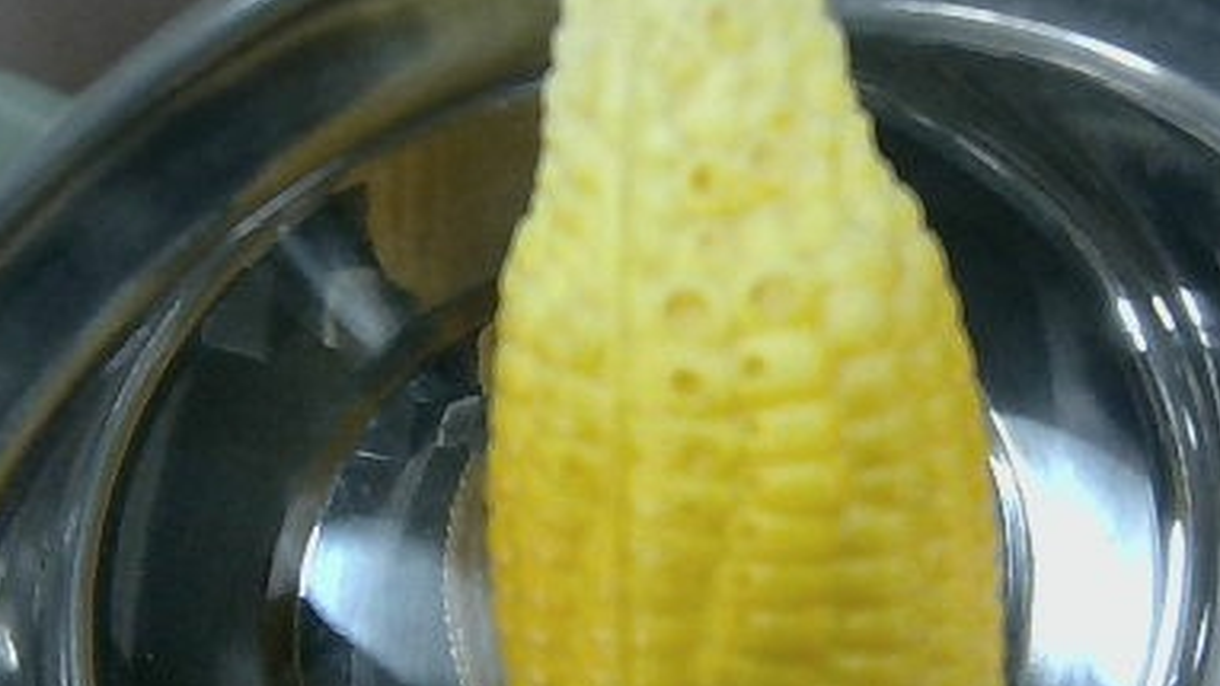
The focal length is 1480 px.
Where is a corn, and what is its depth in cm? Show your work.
Pixel: (745, 515)
Edges: (490, 476), (985, 457)
Size in the image = sqrt((985 - 490)**2 + (476 - 457)**2) = 495 px
Physical size ~ 4.2 cm
Depth = focal length * physical size / size in the image = 1480 * 4.2 / 495 = 12.6 cm
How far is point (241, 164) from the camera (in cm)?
14.4
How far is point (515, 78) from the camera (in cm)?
15.3
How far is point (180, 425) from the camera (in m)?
0.225
